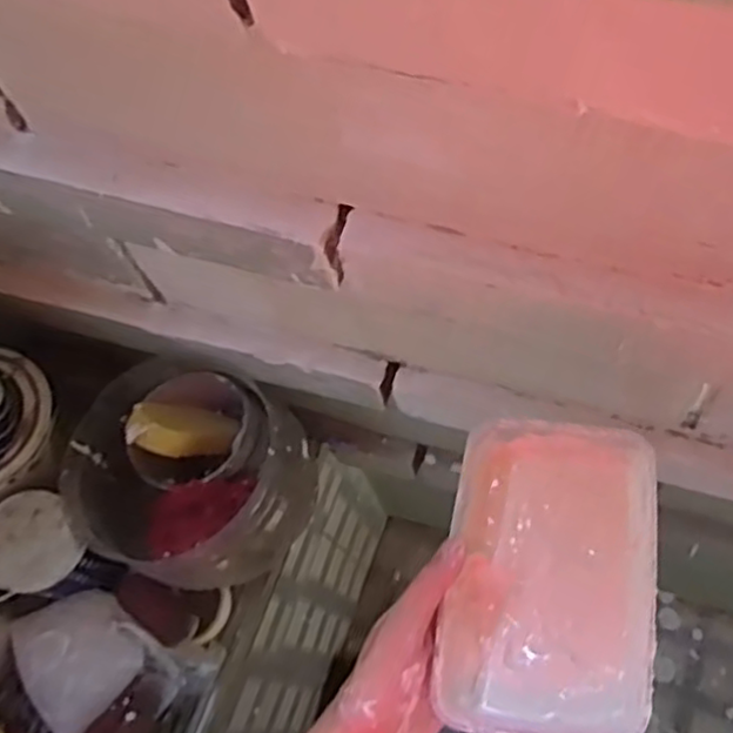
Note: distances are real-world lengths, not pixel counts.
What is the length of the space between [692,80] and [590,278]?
0.24 metres

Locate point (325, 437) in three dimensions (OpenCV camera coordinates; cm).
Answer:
(-4.1, 9.3, 111.4)

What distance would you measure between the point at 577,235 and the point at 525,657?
0.29m

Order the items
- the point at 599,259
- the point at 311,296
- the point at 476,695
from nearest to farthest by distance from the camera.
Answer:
the point at 476,695 < the point at 599,259 < the point at 311,296

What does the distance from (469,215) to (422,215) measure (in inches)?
1.70

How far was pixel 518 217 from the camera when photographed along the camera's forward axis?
557 millimetres

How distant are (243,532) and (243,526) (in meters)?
0.01

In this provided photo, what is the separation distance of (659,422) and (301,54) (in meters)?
0.54

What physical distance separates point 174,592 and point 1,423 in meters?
0.29

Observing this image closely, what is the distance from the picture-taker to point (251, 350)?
91.1cm

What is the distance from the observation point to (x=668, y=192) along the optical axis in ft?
1.53

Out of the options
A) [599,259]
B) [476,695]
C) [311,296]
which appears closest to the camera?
[476,695]

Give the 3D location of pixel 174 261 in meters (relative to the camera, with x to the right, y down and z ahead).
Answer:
(-0.197, -0.122, 0.899)

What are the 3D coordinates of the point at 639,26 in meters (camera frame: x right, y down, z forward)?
(0.124, -0.154, 0.315)

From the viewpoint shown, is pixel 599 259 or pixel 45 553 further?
pixel 45 553

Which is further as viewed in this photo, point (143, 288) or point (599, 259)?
point (143, 288)

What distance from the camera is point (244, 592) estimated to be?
1045 millimetres

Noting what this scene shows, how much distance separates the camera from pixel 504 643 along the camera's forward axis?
0.44 meters

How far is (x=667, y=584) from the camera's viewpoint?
1.44m

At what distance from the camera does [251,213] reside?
67.6 centimetres

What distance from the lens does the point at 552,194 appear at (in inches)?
20.61

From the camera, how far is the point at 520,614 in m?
0.45
